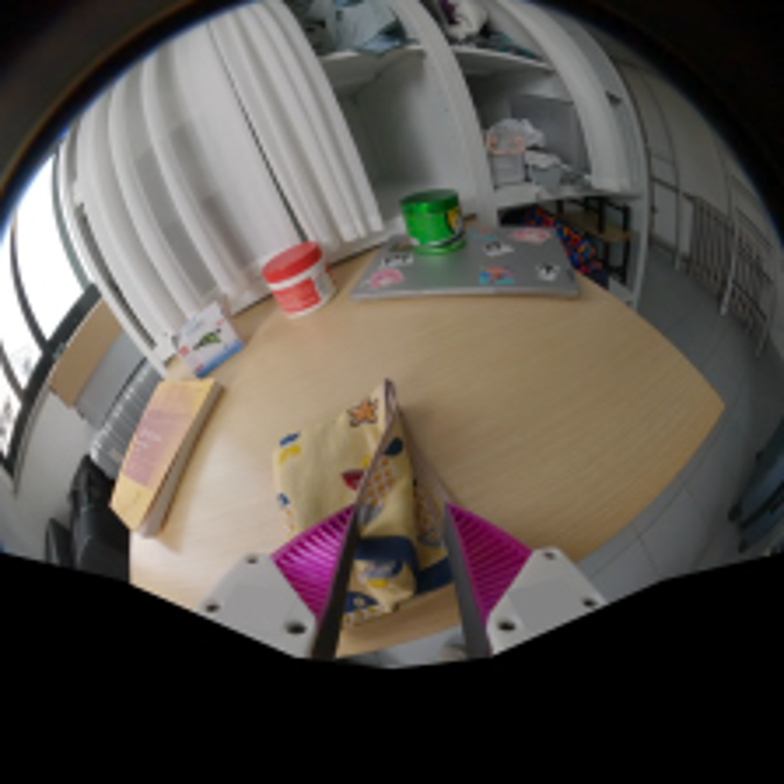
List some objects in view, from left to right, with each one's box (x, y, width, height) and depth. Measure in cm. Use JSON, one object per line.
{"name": "yellow book", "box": [112, 378, 108, 158], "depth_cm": 34.6}
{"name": "small white box", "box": [175, 301, 70, 77], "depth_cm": 40.4}
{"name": "red and white container", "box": [262, 242, 74, 76], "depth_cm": 40.5}
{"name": "silver laptop", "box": [350, 228, 231, 73], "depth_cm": 38.2}
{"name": "green container", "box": [402, 189, 64, 67], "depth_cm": 38.9}
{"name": "gray storage basket", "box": [490, 154, 35, 32], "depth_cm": 51.5}
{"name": "white shelf", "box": [494, 182, 143, 28], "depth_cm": 54.2}
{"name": "gray storage basket", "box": [528, 164, 36, 28], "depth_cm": 50.1}

